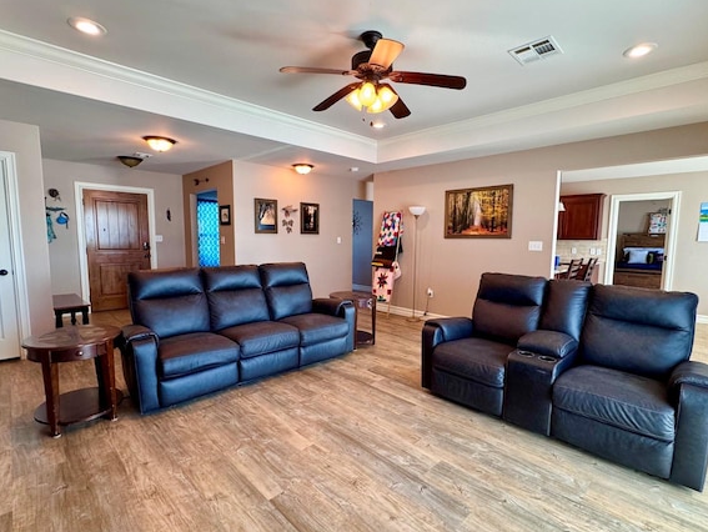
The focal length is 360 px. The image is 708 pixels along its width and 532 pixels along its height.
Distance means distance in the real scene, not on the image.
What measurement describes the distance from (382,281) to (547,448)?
397 cm

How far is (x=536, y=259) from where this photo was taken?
450 cm

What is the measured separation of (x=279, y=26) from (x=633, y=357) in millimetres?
3342

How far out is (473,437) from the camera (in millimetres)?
2373

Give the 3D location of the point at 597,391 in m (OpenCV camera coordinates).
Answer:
(1.49, 0.77, 2.08)

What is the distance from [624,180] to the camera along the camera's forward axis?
6041 mm

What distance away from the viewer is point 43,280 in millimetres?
4039

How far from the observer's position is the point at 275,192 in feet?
19.9

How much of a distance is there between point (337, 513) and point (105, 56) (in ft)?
12.2

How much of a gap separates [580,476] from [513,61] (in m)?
3.04

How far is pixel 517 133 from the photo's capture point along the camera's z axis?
402 cm

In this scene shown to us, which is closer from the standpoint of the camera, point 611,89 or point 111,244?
point 611,89

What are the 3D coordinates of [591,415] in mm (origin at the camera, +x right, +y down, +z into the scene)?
(1451, 911, 2082)

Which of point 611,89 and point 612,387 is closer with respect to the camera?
point 612,387

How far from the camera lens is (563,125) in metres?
3.66

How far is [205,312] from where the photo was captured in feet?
11.2

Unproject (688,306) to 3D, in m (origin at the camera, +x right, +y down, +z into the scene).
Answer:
(2.22, 0.27, 2.25)

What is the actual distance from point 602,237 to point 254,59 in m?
6.47

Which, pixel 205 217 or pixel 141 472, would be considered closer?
pixel 141 472

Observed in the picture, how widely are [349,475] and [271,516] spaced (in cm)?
47

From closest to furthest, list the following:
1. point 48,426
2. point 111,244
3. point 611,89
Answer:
1. point 48,426
2. point 611,89
3. point 111,244

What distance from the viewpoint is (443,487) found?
1.89m

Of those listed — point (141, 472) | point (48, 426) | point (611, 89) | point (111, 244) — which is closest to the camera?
point (141, 472)
